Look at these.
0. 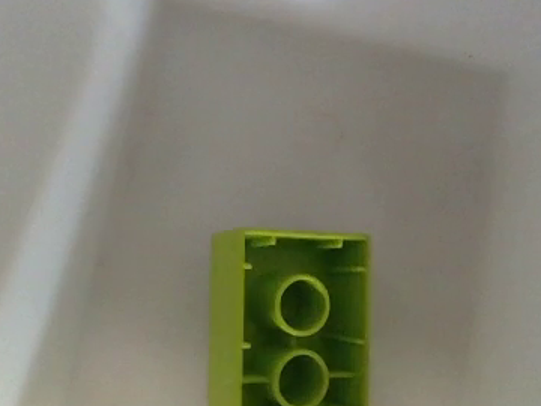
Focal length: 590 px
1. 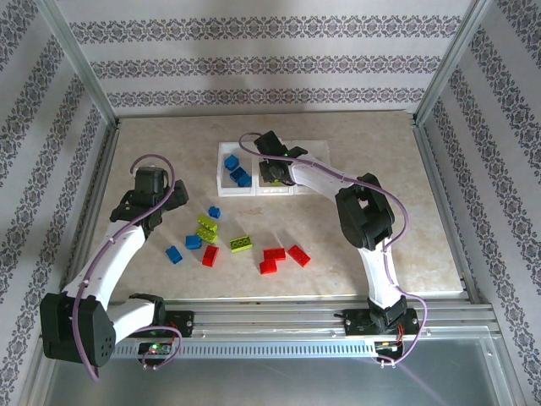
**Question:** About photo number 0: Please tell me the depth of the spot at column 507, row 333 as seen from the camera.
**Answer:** About 0.144 meters.

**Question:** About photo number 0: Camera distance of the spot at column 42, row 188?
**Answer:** It's 0.116 meters away.

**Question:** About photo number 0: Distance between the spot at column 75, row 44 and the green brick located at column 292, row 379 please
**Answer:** Roughly 0.083 meters in a straight line.

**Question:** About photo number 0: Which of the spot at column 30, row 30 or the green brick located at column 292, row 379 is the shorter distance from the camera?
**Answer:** The spot at column 30, row 30, by the look of it.

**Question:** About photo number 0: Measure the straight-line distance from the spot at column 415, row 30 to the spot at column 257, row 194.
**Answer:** I get 0.058 meters.

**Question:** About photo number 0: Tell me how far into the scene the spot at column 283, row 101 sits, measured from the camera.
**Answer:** I'd say 0.161 meters.

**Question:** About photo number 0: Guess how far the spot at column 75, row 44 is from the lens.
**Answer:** 0.118 meters or so.

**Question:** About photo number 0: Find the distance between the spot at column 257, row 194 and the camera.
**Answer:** Somewhere near 0.157 meters.

